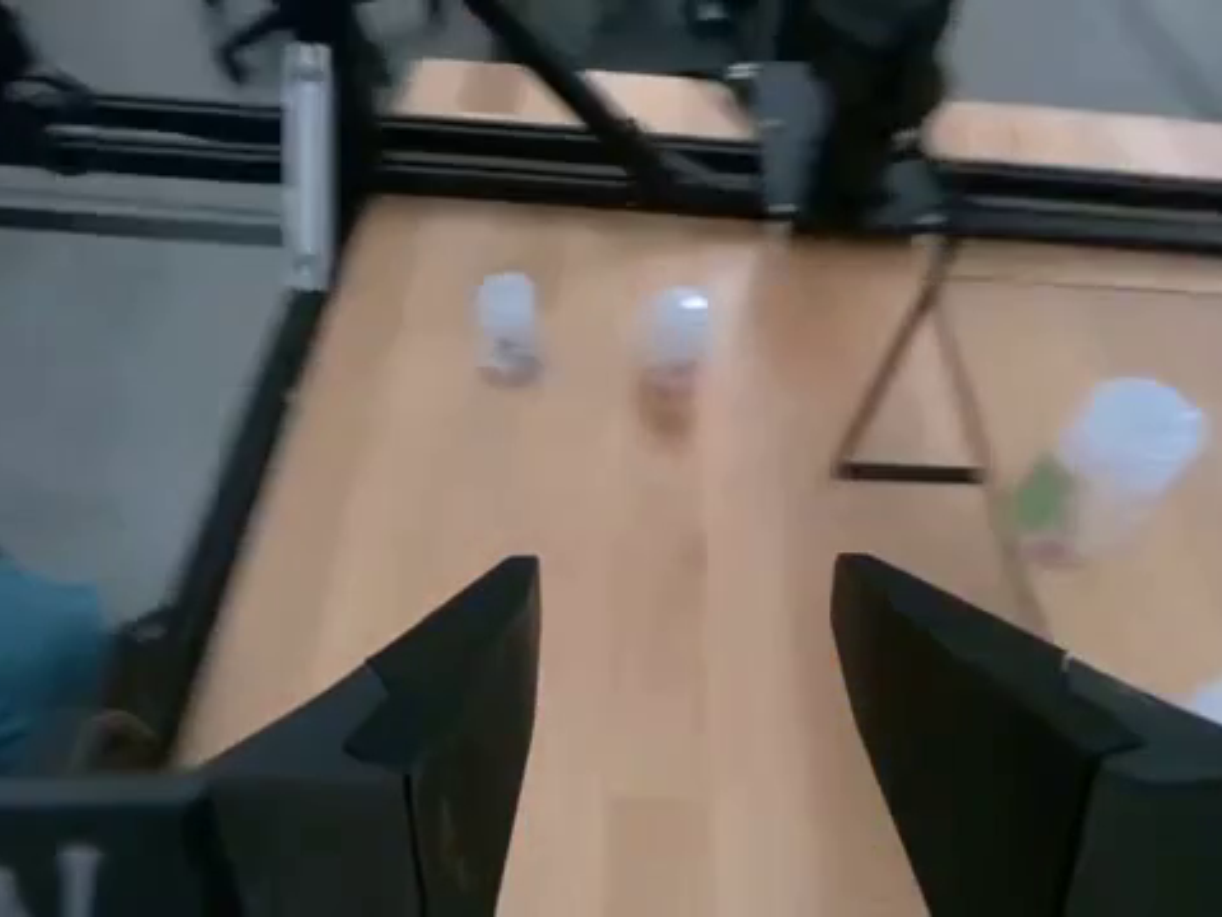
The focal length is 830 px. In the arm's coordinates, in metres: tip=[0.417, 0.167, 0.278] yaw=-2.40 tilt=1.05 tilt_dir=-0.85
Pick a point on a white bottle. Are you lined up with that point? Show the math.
White bottle: at (510, 342)
Going straight down, the gripper lands: below the image
Error right in the image ≈ -0.069 m
Error up in the image ≈ 0.315 m
Image right, in the arm's axes = (cos(yaw), sin(yaw)) = (cos(-2.40), sin(-2.40)) = (-0.737, -0.675)
Image up, in the arm's axes = (-sin(yaw), cos(yaw)) = (0.675, -0.737)
Move = error right * image right + error up * image up = -0.069 * (-0.737, -0.675) + 0.315 * (0.675, -0.737) = (0.263, -0.186) m
Goal = tip + move = (0.417, 0.167) + (0.263, -0.186) = (0.680, -0.019) m
Length of the move = sqrt(0.263^2 + (-0.186)^2) = 0.322 m
Lined up (within 0.02 m)? 0.322 >= 0.02, so no
